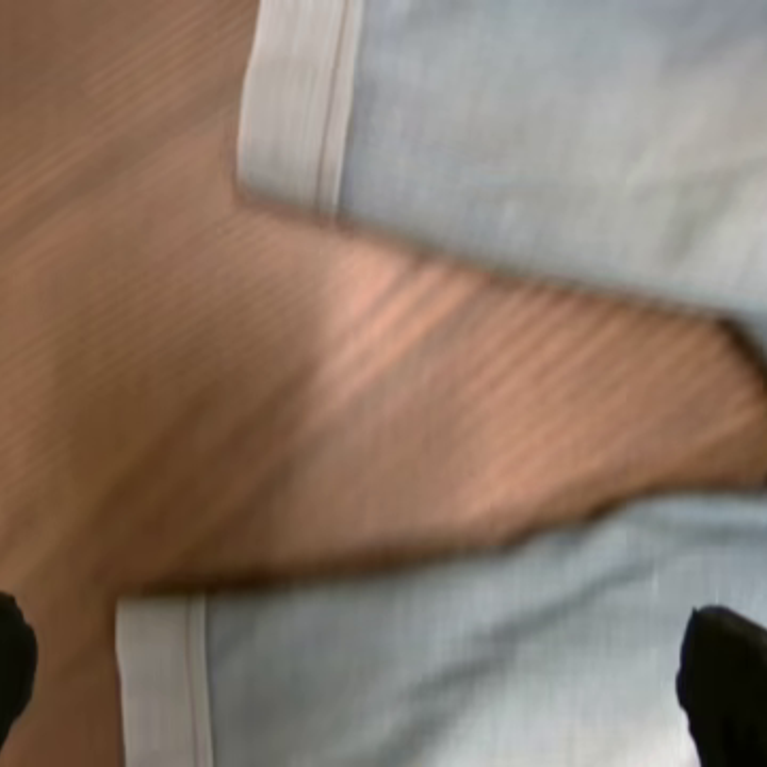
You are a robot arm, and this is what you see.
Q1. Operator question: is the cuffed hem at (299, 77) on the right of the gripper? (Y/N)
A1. N

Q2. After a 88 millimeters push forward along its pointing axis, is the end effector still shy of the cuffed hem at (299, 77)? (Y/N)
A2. Y

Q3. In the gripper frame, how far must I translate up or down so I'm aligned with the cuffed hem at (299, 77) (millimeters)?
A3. 62 millimeters up

